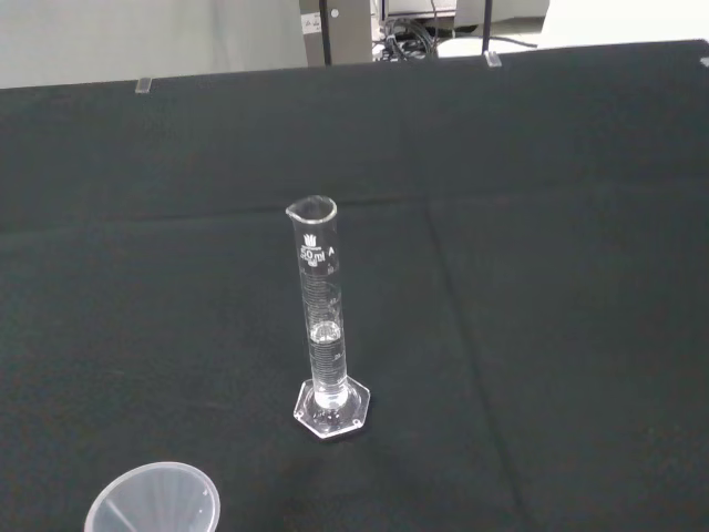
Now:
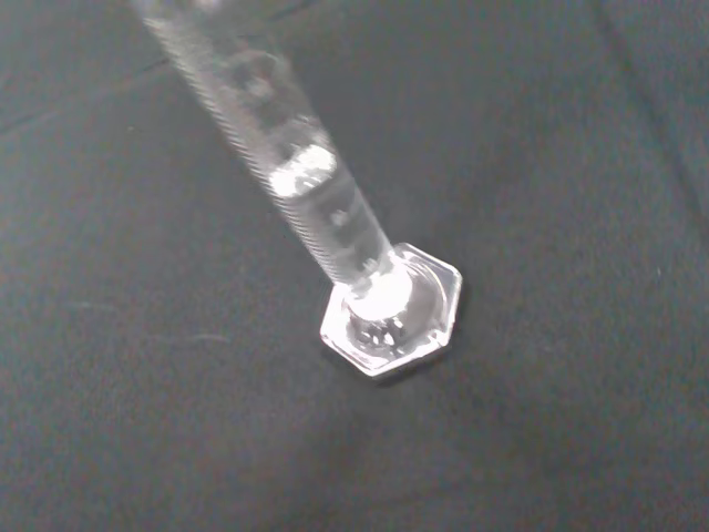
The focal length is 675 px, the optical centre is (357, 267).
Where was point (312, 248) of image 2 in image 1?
[316, 367]
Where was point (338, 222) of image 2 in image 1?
[336, 358]
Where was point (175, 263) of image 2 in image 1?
[189, 355]
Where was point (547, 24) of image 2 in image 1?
[421, 266]
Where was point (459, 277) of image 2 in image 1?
[369, 395]
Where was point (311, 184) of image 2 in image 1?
[332, 339]
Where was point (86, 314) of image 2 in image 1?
[123, 377]
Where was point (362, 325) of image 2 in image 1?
[317, 410]
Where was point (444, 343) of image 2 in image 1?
[360, 426]
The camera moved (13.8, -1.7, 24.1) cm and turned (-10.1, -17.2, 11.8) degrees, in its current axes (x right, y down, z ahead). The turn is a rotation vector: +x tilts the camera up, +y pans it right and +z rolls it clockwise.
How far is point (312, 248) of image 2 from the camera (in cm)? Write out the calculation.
Same point in image 1: (316, 367)
Lens distortion: small
Without the rotation = (316, 367) rotated by (10.1, 17.2, -11.8) degrees = (530, 233)
Shift in x = 530 - 312 = 218 px
Pixels from centre = 530 - 357 = 173 px
Depth = (focal length * move right - pixels from centre * move ahead) / shift = (675 * 13.8 - 173 * 24.1) / 218 = (9315 - 4169.3) / 218 = 5145.7 / 218 = 23.6 cm
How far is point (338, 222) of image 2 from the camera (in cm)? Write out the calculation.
Same point in image 1: (336, 358)
Lens distortion: small
Without the rotation = (336, 358) rotated by (10.1, 17.2, -11.8) degrees = (549, 221)
Shift in x = 549 - 338 = 211 px
Pixels from centre = 549 - 357 = 192 px
Depth = (focal length * move right - pixels from centre * move ahead) / shift = (675 * 13.8 - 192 * 24.1) / 211 = (9315 - 4627.2) / 211 = 4687.8 / 211 = 22.2 cm
